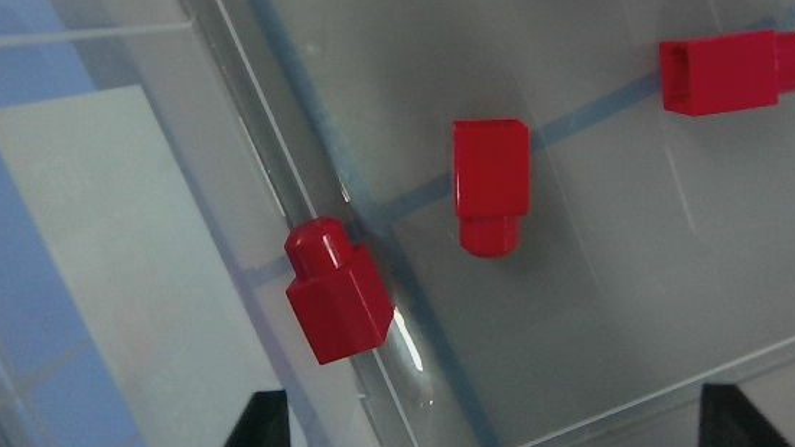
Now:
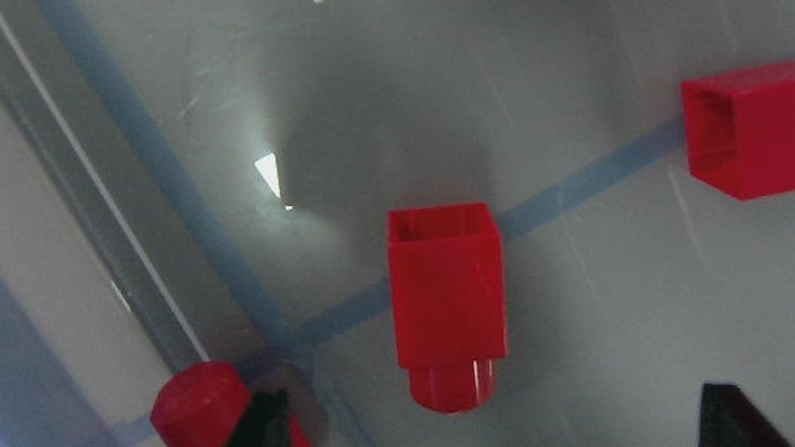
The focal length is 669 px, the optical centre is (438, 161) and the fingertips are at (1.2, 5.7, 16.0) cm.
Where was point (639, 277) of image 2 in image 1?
[627, 183]
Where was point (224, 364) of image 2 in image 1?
[333, 219]
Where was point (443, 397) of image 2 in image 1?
[483, 245]
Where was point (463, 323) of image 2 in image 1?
[500, 187]
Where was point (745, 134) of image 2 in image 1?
[696, 73]
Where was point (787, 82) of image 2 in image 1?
[724, 39]
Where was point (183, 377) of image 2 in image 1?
[307, 224]
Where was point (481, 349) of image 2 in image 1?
[511, 207]
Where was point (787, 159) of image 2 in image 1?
[724, 90]
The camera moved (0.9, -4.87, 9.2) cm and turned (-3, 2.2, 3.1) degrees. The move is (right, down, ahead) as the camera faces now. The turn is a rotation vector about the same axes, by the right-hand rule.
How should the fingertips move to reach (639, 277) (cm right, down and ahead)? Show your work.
Match in image 1: (627, 183)
Lens distortion: small
With the camera's turn undone = (627, 183) rotated by (3, -2.2, -3.1) degrees = (600, 138)
Parallax in y = 138 - 277 = -139 px
Pixels from centre = 138 - 161 = -23 px
Depth = (focal length · move down - pixels from centre · move ahead) / parallax = (669 · (-4.87) - (-23) · 9.2) / (-139) = (-3258.03 - (-211.6)) / (-139) = -3046.43 / (-139) = 21.9 cm
Right of the camera = (x - centre x) · depth / focal length = (639 - 438) · 21.9 / 669 = 6.6 cm
Down from the camera = (y - centre y) · depth / focal length = (277 - 161) · 21.9 / 669 = 3.8 cm
Offset = (right, down, depth) - fingertips = (6.6, 3.8, 21.9) - (1.2, 5.7, 16.0) = (5.4, -1.9, 5.9) cm
If I closed now, would that point be between the fingertips? no
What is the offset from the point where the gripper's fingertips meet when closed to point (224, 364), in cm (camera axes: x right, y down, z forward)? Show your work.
Match in image 1: (333, 219)
Lens distortion: small
With the camera's turn undone = (333, 219) rotated by (3, -2.2, -3.1) degrees = (309, 190)
Parallax in y = 190 - 364 = -174 px
Pixels from centre = 190 - 161 = 29 px
Depth = (focal length · move down - pixels from centre · move ahead) / parallax = (669 · (-4.87) - 29 · 9.2) / (-174) = (-3258.03 - 266.8) / (-174) = -3524.83 / (-174) = 20.3 cm
Right of the camera = (x - centre x) · depth / focal length = (224 - 438) · 20.3 / 669 = -6.5 cm
Down from the camera = (y - centre y) · depth / focal length = (364 - 161) · 20.3 / 669 = 6.2 cm
Offset = (right, down, depth) - fingertips = (-6.5, 6.2, 20.3) - (1.2, 5.7, 16.0) = (-7.7, 0.5, 4.3) cm
If I closed now, would that point be between the fingertips? no
